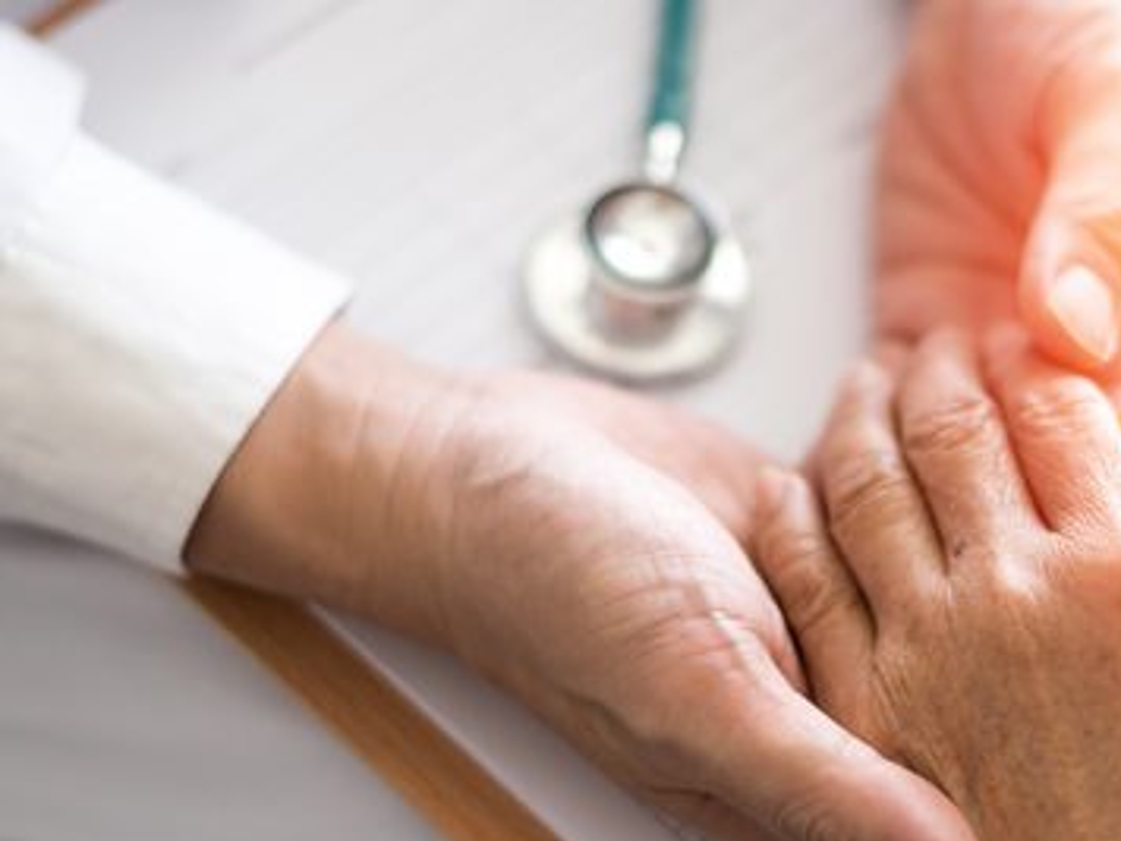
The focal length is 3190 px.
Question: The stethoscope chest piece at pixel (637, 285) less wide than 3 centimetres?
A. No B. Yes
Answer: A

